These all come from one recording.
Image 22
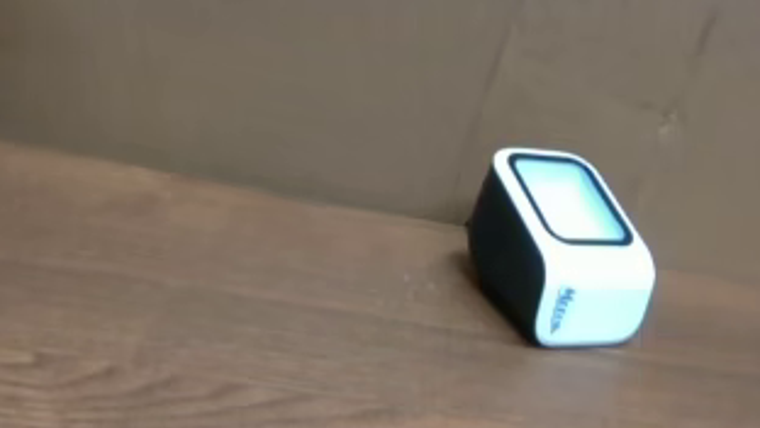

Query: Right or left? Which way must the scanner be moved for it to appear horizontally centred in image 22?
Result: left
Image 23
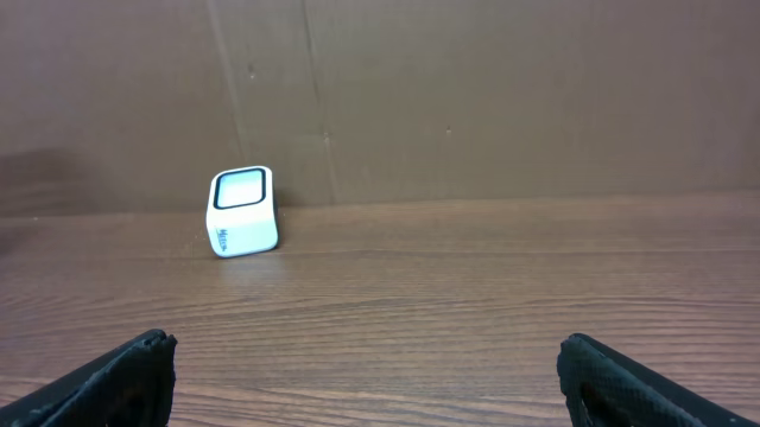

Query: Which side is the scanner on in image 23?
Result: left
